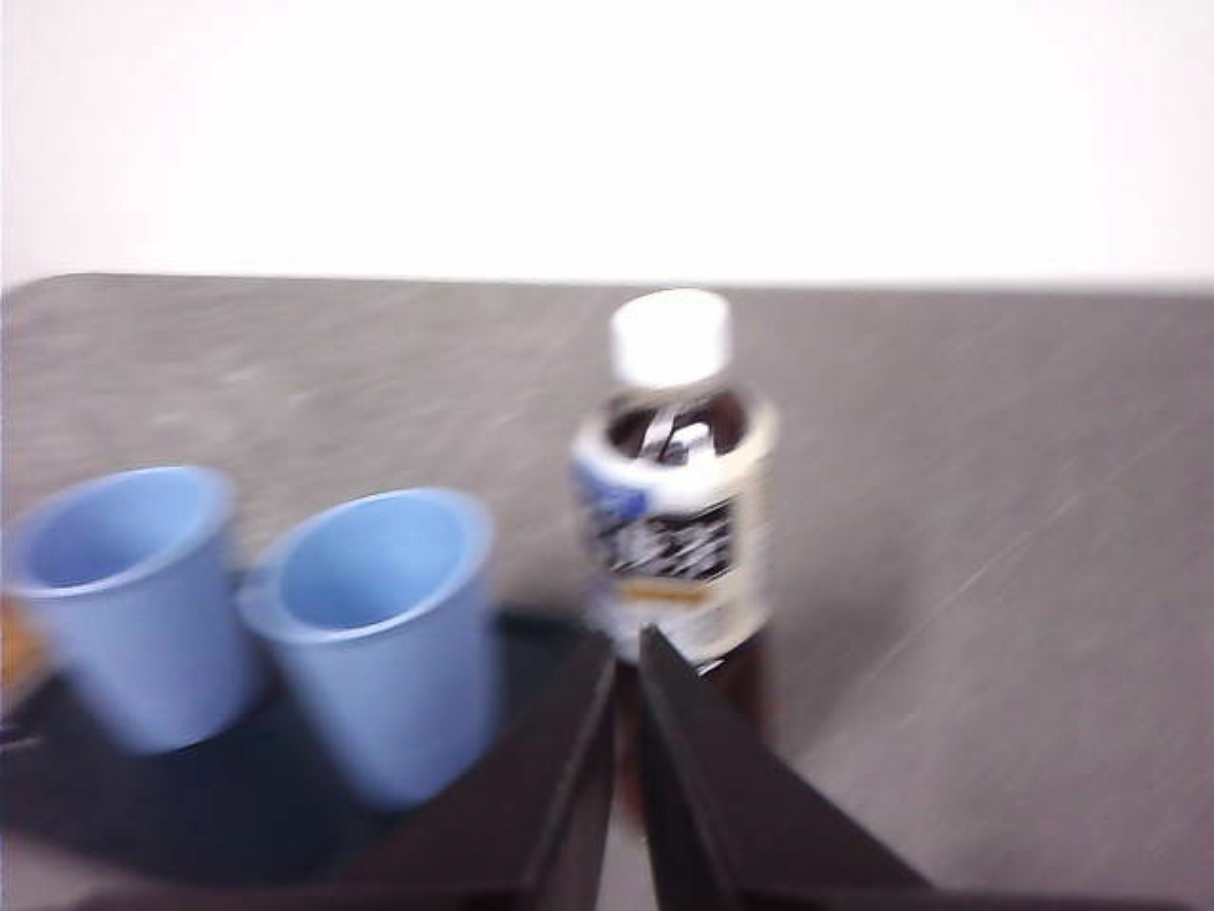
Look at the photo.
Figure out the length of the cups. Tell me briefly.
around 12.6 cm
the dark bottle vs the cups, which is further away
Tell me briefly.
The cups, I'd say.
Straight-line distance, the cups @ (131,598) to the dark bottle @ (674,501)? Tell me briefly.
roughly 22.9 cm
